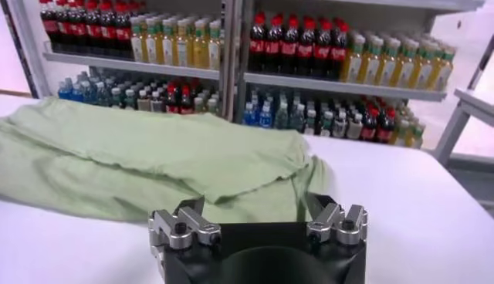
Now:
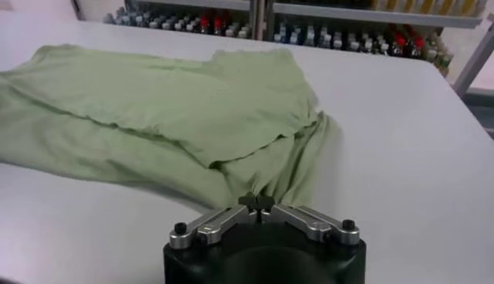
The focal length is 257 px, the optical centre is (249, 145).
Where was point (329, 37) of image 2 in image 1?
[302, 106]
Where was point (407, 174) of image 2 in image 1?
out of view
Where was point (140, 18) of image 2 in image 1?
[101, 83]
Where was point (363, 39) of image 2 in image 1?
[336, 109]
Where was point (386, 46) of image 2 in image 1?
[359, 116]
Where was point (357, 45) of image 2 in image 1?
[331, 114]
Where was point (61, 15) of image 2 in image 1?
[20, 77]
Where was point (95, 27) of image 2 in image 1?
[16, 102]
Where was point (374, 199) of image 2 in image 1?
out of view
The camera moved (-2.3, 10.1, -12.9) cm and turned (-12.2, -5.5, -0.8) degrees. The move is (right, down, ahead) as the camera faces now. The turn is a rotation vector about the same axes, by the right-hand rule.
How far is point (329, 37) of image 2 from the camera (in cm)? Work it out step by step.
Match in image 1: (302, 106)
Lens distortion: small
With the camera's turn undone = (302, 106) rotated by (12.2, 5.5, 0.8) degrees = (333, 46)
Shift in y = 46 - 37 = 9 px, too small to triangulate
Depth ≈ 124.1 cm
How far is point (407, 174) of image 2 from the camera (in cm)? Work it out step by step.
Match in image 1: out of view, so can't triangulate
Depth ≈ 31.6 cm
